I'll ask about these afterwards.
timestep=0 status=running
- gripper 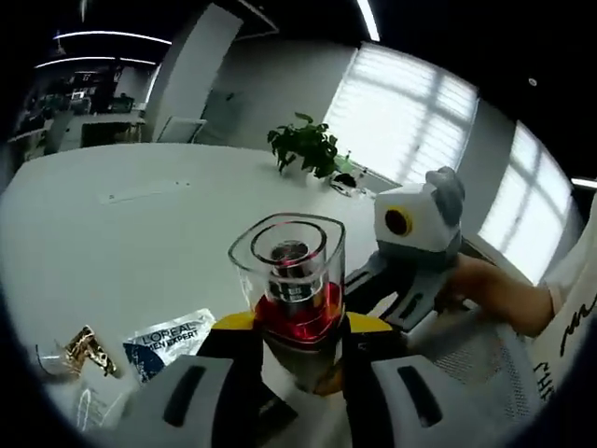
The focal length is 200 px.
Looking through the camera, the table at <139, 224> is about 263 millimetres away.
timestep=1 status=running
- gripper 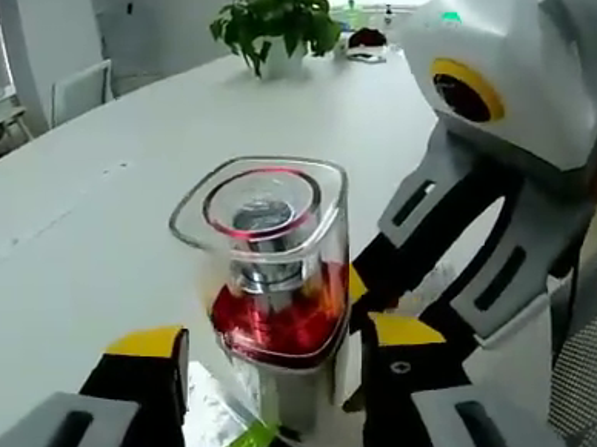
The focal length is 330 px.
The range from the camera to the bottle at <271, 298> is 81 millimetres.
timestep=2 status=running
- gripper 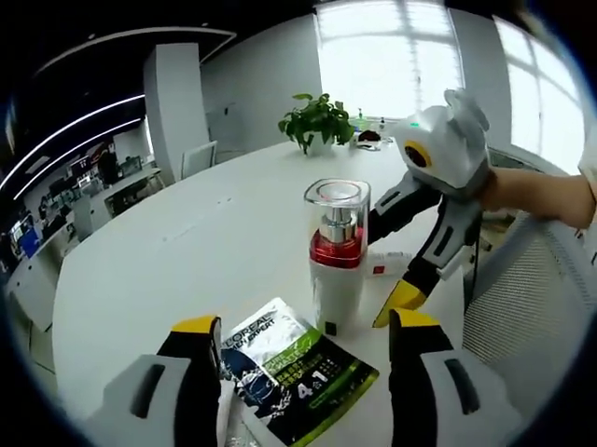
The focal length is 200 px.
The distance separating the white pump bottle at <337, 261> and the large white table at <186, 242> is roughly 381 millimetres.
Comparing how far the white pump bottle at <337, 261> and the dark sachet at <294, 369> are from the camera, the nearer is the white pump bottle.
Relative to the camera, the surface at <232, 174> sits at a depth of 826 millimetres.
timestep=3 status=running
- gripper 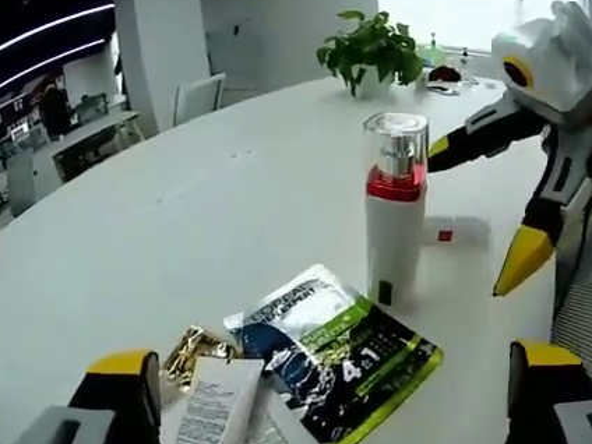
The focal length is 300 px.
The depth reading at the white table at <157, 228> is 431 millimetres.
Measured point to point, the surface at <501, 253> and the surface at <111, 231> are 586 millimetres apart.
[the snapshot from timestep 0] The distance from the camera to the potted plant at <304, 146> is 859 millimetres.
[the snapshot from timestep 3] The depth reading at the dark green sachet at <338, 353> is 216 millimetres.
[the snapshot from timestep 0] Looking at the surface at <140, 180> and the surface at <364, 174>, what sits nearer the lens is the surface at <140, 180>.
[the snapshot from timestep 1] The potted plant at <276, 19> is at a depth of 724 millimetres.
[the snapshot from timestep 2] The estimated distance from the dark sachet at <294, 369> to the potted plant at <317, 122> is 903 millimetres.
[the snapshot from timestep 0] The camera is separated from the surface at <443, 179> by 123 millimetres.
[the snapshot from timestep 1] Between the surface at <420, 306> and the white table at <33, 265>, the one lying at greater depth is the white table at <33, 265>.
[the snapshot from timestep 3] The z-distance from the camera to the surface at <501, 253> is 272 millimetres.
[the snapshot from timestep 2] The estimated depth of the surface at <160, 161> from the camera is 2214 millimetres.
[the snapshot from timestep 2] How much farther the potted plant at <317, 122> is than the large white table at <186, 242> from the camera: 440 millimetres.
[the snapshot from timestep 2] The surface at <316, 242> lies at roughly 131 millimetres from the camera.
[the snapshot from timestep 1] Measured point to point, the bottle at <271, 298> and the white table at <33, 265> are 374 millimetres apart.
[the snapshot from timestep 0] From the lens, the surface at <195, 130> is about 1124 millimetres away.
